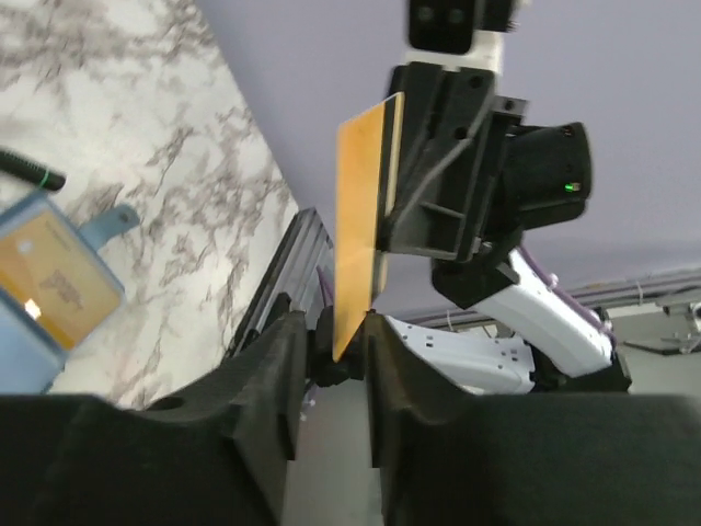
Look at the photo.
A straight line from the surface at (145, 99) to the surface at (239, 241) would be 19.4 cm long.
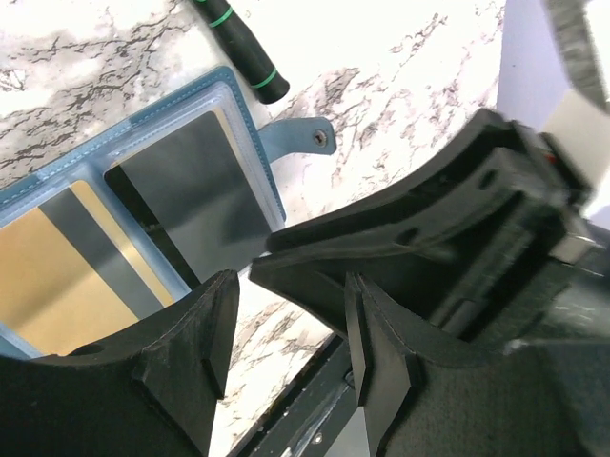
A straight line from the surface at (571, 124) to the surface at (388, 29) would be 18.9 cm long.
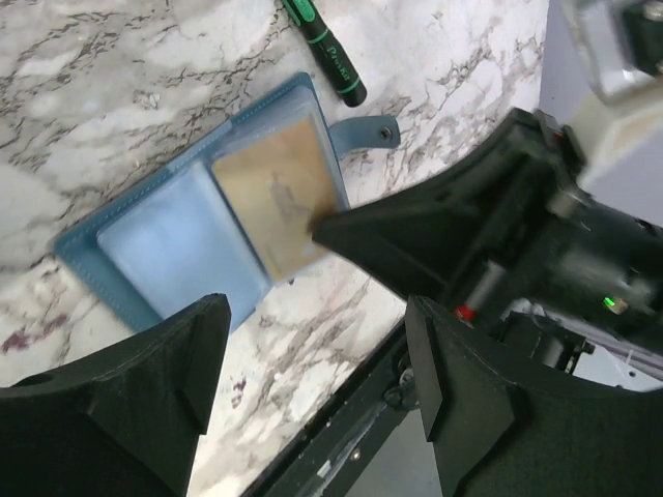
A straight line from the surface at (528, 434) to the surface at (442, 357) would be 4.7 cm long.
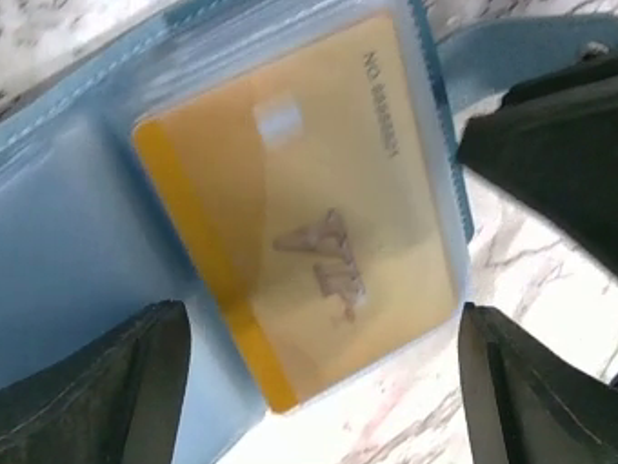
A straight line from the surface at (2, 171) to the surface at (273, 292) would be 6.0 cm long.
